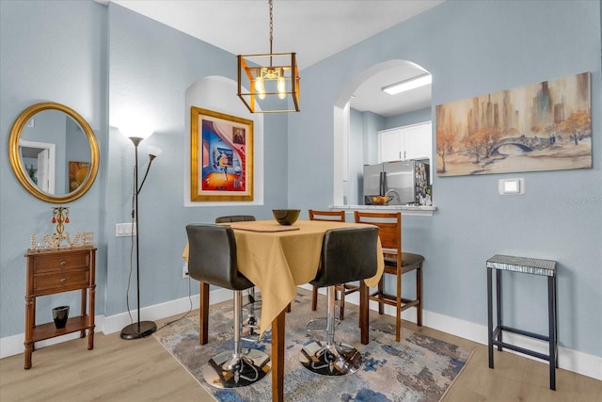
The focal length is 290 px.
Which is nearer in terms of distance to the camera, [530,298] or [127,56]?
[530,298]

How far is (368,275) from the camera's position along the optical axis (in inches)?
69.6

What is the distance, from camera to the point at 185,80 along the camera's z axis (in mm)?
3066

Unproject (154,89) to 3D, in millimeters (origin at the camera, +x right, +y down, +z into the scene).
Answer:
(-1422, -1079, 2828)

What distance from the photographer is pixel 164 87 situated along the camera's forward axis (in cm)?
290

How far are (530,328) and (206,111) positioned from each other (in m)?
3.56

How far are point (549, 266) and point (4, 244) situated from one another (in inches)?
148

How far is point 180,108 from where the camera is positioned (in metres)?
3.02

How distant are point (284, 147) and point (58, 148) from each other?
2469 millimetres

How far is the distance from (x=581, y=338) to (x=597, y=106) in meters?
1.50

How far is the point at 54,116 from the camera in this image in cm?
235

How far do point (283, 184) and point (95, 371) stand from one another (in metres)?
2.78

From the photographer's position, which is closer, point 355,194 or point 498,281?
point 498,281

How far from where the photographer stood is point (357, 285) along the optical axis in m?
3.14

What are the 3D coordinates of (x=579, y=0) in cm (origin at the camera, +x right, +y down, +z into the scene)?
(184, -132, 192)

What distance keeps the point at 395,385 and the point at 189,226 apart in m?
1.56

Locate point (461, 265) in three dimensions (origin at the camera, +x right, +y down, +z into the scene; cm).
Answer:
(135, 54, 245)

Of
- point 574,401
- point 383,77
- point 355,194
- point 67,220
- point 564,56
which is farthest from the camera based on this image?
point 355,194

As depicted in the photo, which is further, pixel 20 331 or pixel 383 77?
pixel 383 77

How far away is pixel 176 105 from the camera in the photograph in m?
2.99

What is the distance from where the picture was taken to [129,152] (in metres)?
2.68

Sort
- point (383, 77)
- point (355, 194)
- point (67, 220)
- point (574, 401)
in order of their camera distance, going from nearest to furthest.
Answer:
1. point (574, 401)
2. point (67, 220)
3. point (383, 77)
4. point (355, 194)

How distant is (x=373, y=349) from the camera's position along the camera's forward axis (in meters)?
2.17
